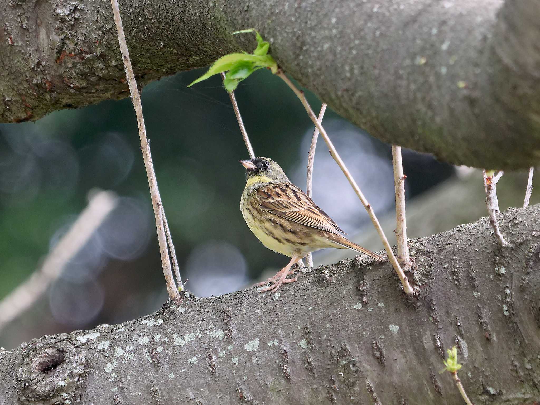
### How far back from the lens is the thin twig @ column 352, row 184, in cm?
64.8cm

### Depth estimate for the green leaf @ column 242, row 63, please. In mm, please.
616mm

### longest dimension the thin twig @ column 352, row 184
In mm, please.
214mm

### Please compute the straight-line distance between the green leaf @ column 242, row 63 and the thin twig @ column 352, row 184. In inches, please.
5.3in

